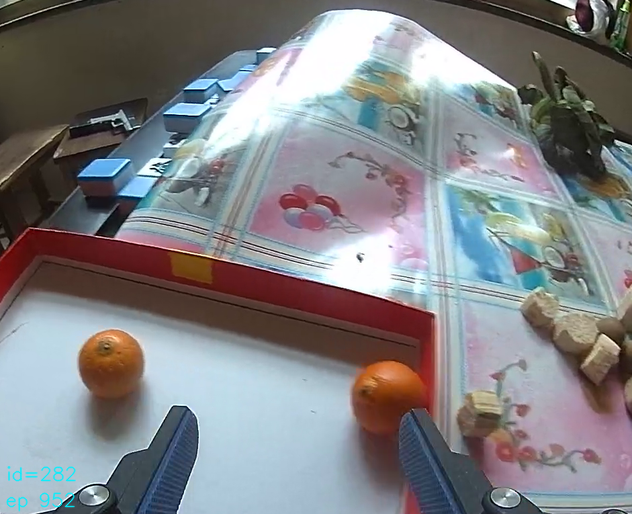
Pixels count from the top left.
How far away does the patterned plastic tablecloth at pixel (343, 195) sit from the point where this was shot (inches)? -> 12.5
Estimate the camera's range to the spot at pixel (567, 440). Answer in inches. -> 7.3
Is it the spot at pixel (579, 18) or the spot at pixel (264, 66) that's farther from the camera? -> spot at pixel (579, 18)
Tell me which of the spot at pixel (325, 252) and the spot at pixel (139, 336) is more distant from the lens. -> spot at pixel (325, 252)
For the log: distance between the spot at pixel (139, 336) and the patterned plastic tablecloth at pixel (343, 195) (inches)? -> 7.3
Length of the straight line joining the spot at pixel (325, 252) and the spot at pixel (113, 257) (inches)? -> 5.5
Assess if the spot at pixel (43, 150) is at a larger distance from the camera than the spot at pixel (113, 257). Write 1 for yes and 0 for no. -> 1
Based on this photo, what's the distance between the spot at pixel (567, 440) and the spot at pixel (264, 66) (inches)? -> 17.0
